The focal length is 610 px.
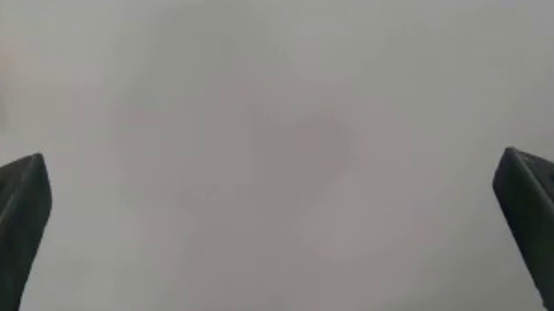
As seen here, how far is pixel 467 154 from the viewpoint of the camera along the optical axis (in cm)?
34.1

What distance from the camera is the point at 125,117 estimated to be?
30.4 centimetres

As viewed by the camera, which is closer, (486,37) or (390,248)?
(486,37)

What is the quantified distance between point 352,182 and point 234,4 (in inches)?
5.08

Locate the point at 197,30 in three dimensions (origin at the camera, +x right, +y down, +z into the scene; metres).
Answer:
(-0.037, -0.057, 0.277)

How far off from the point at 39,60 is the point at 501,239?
0.974ft

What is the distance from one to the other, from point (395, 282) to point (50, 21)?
0.277 metres

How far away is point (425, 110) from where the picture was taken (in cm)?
31.8

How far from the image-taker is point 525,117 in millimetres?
328

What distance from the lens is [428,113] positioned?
320mm

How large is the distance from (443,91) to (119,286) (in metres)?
0.238

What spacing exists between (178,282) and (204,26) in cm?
18.9

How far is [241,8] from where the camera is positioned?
272 millimetres

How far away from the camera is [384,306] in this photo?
16.96 inches

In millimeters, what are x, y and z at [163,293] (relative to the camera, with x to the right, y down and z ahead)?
(-77, 95, 402)

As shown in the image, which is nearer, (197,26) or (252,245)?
(197,26)

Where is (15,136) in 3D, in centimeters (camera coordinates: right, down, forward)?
(-13.6, -1.0, 30.5)

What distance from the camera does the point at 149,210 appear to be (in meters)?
0.348

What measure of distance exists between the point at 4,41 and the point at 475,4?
21.5cm

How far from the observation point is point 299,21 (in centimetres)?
27.8

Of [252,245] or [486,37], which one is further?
[252,245]
